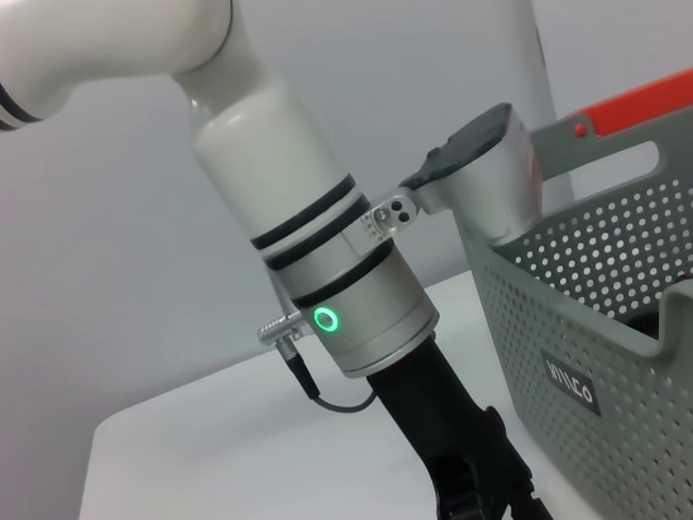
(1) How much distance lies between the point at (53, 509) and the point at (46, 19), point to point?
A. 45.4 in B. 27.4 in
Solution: B.
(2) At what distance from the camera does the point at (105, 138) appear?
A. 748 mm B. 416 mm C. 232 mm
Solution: A.
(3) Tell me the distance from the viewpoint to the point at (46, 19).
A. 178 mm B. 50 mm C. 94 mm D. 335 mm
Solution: D.
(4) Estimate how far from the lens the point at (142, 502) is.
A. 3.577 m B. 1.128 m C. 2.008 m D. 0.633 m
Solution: D.
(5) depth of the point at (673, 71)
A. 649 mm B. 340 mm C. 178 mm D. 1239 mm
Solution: A.
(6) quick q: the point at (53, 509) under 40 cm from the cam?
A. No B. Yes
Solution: A.
